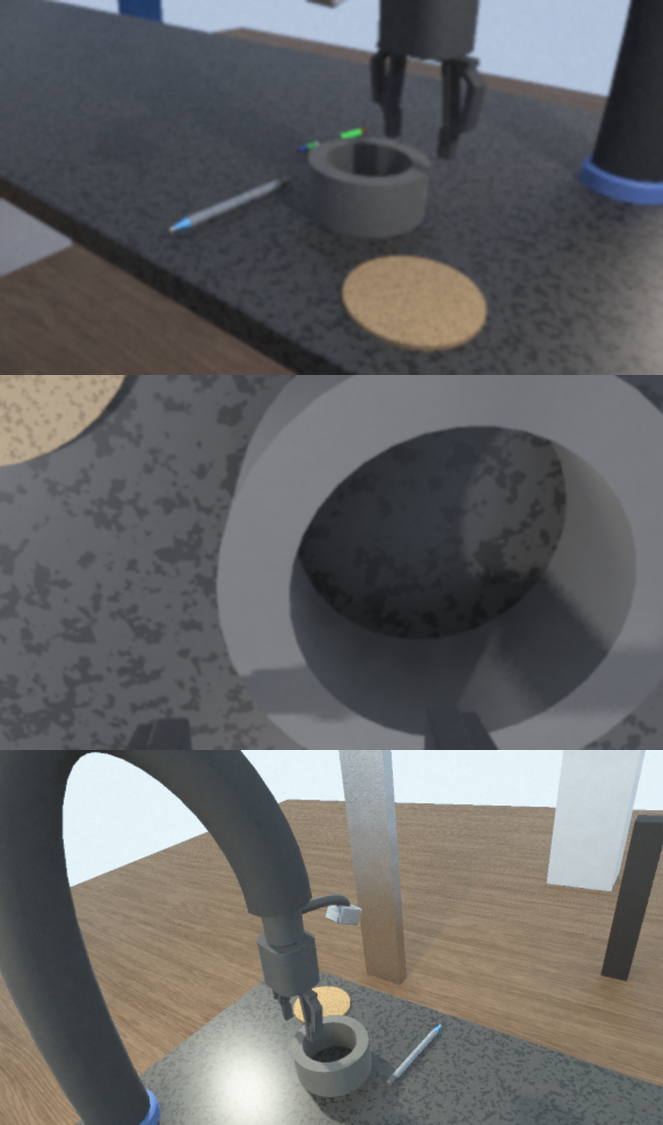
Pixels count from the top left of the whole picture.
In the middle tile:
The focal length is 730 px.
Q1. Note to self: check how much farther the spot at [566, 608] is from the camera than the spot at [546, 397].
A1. about 49 mm

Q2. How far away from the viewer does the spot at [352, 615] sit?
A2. about 215 mm

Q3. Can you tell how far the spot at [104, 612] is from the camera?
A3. about 212 mm

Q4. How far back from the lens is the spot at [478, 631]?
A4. about 216 mm

